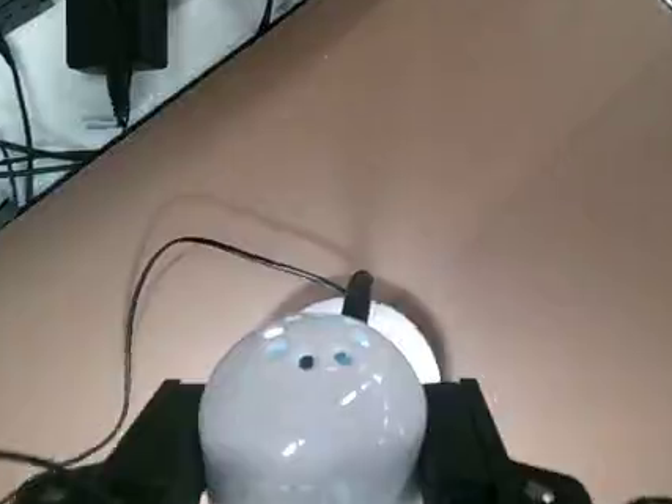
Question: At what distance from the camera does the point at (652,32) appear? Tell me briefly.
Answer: The point at (652,32) has a depth from the camera of 21.8 inches.

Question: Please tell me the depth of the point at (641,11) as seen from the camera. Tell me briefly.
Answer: In this image, the depth of the point at (641,11) is roughly 21.9 inches.

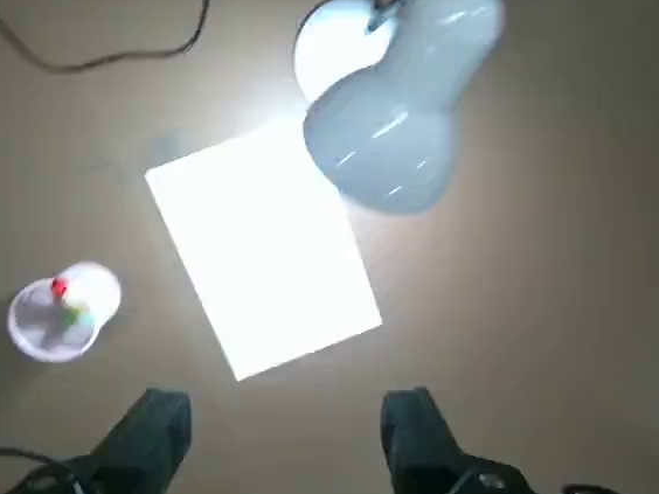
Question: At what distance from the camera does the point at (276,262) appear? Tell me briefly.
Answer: The point at (276,262) has a depth from the camera of 23.3 inches.

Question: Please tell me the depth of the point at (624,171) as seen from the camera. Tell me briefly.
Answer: In this image, the depth of the point at (624,171) is roughly 25.4 inches.

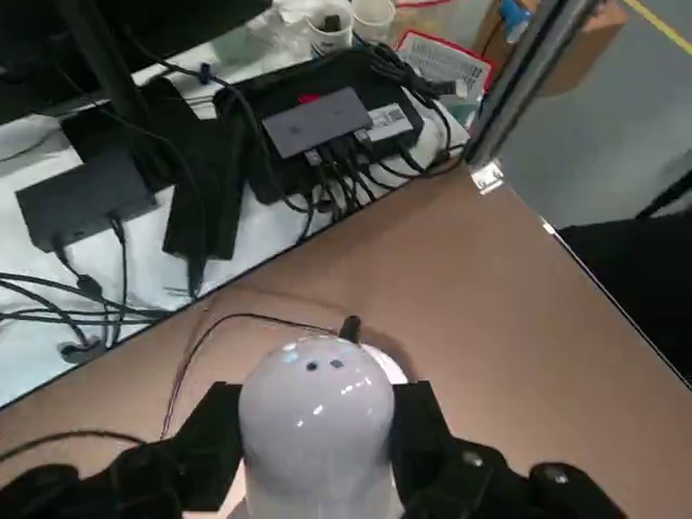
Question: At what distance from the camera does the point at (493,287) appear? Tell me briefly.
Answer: The point at (493,287) has a depth from the camera of 22.4 inches.

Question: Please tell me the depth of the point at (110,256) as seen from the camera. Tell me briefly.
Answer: In this image, the depth of the point at (110,256) is roughly 21.3 inches.

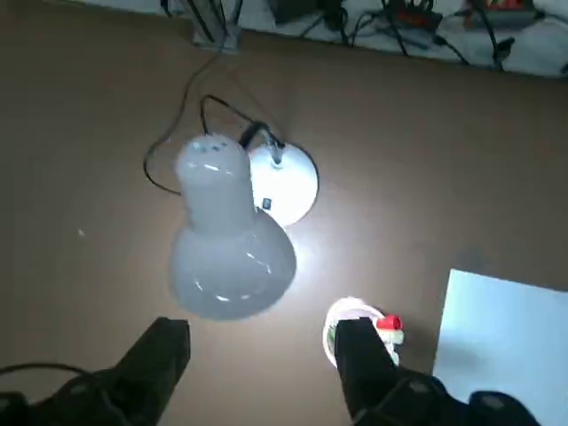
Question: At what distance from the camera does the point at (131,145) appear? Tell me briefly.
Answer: The point at (131,145) has a depth from the camera of 23.7 inches.

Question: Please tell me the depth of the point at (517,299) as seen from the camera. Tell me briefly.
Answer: In this image, the depth of the point at (517,299) is roughly 20.1 inches.

